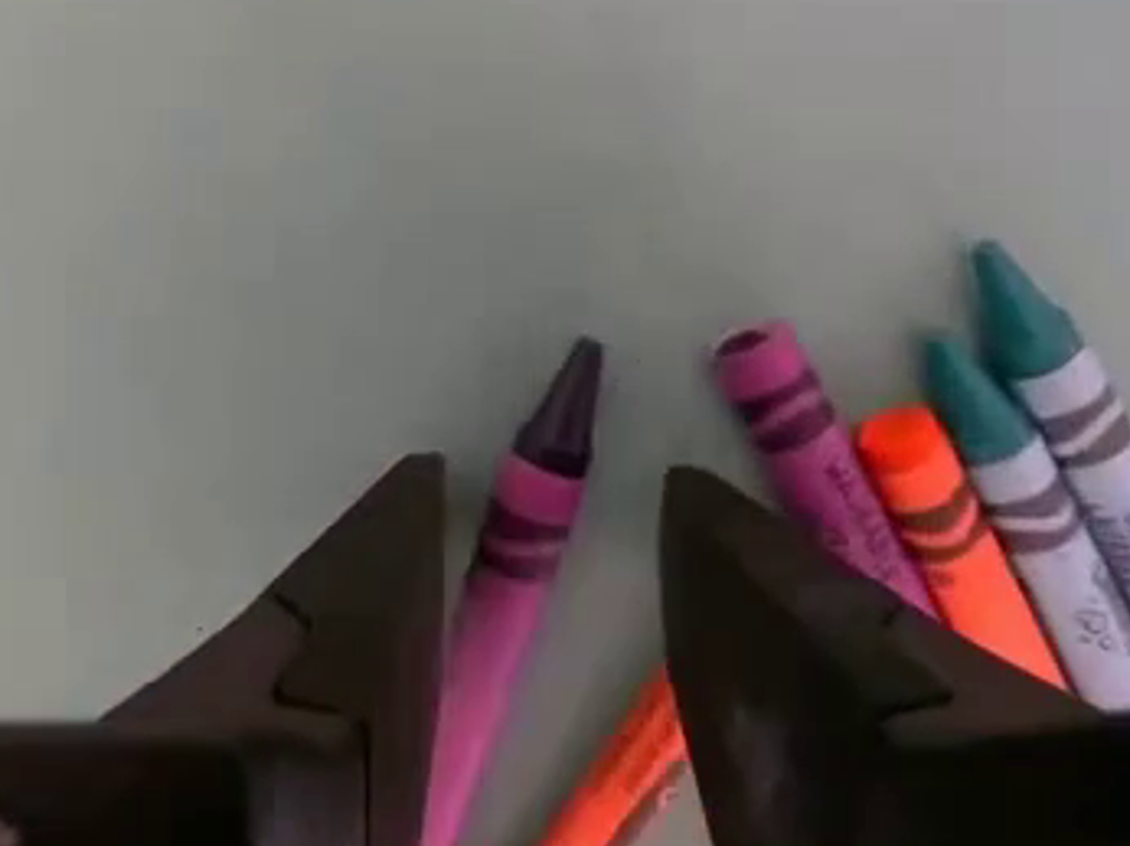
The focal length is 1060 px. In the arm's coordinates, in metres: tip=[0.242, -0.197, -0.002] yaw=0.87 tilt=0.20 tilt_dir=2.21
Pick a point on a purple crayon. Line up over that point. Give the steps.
Purple crayon: pixel (514, 596)
Going straight down, the gripper lands at: (551, 512)
Error right in the picture ≈ -0.004 m
Error up in the picture ≈ -0.007 m
Picture right, in the arm's axes = (cos(yaw), sin(yaw)) = (cos(0.87), sin(0.87)) = (0.645, 0.764)
Picture up, in the arm's axes = (-sin(yaw), cos(yaw)) = (-0.764, 0.645)
Move = error right × picture right + error up × picture up = -0.004 × (0.645, 0.764) + (-0.007) × (-0.764, 0.645) = (0.003, -0.008) m
Goal = tip + move = (0.242, -0.197) + (0.003, -0.008) = (0.245, -0.205) m
Distance to move = √(0.003² + (-0.008)²) = 0.009 m
Lined up to begin with (within 0.02 m)? 0.009 < 0.02, so yes
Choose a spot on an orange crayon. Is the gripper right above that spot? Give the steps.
Orange crayon: pixel (602, 795)
Going straight down, the gripper lands at: (551, 512)
Error right in the picture ≈ 0.005 m
Error up in the picture ≈ -0.031 m
Picture right, in the arm's axes = (cos(yaw), sin(yaw)) = (cos(0.87), sin(0.87)) = (0.645, 0.764)
Picture up, in the arm's axes = (-sin(yaw), cos(yaw)) = (-0.764, 0.645)
Move = error right × picture right + error up × picture up = 0.005 × (0.645, 0.764) + (-0.031) × (-0.764, 0.645) = (0.027, -0.016) m
Goal = tip + move = (0.242, -0.197) + (0.027, -0.016) = (0.269, -0.213) m
Distance to move = √(0.027² + (-0.016)²) = 0.031 m
Lined up (within 0.02 m)? 0.031 ≥ 0.02, so no
